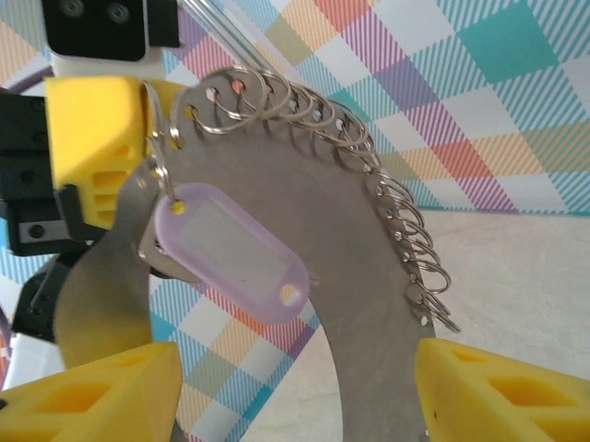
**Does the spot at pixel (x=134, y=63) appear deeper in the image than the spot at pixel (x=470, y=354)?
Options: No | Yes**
Yes

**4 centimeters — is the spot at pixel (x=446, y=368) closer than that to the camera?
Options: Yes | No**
No

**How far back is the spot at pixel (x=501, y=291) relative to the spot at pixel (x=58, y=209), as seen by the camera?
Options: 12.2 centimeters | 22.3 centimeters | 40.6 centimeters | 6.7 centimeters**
40.6 centimeters

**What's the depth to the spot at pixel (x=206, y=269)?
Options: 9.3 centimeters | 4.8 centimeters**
9.3 centimeters

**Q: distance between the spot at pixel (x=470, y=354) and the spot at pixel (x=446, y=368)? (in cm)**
0.9 centimeters

